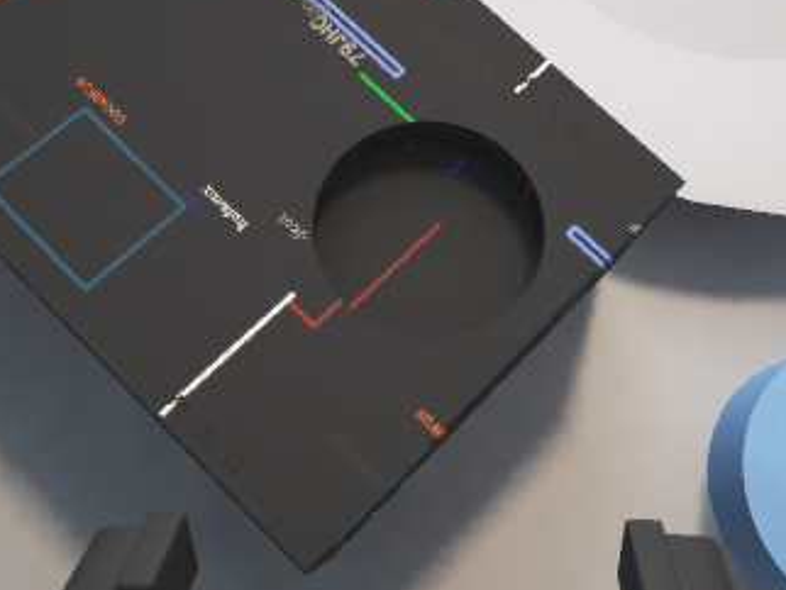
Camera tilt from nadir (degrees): 16°
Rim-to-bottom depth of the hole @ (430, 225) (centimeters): 0.8 centimetres
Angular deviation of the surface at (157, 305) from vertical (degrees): 90°
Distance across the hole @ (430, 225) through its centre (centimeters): 3.9 centimetres
